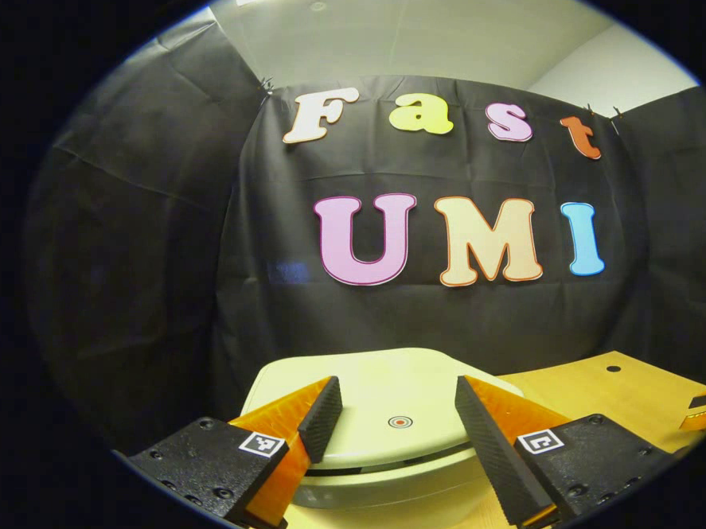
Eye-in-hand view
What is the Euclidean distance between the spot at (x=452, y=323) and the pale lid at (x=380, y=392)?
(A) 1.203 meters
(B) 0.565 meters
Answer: B
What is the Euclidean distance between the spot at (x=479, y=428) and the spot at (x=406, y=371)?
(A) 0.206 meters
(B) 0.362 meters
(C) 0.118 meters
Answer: C
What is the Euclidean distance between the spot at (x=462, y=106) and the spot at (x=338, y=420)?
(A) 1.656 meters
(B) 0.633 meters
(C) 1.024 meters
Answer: C
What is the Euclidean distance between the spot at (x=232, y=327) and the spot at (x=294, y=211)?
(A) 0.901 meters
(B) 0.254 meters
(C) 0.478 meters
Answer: C
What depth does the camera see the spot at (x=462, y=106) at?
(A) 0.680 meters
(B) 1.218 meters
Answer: A
